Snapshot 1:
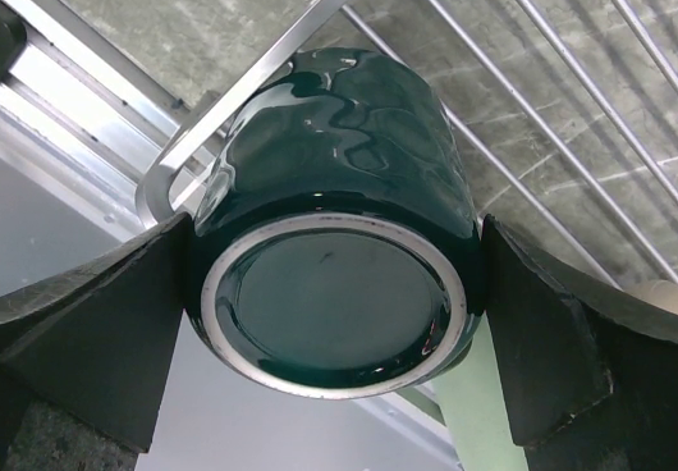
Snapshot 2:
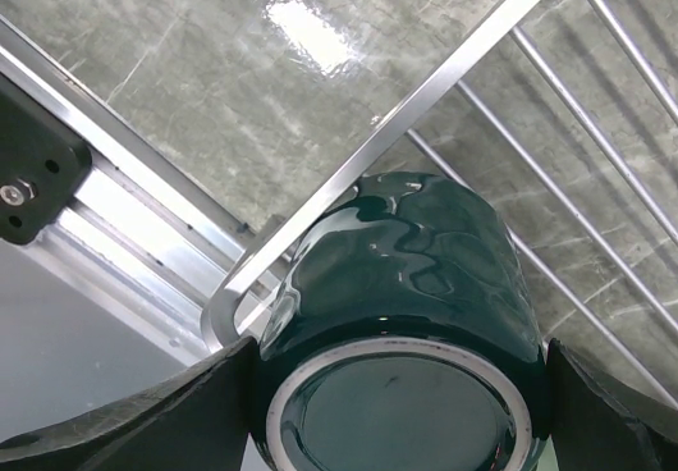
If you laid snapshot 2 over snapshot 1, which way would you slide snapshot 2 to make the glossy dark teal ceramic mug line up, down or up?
up

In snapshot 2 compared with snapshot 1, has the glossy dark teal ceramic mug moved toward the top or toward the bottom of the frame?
toward the bottom

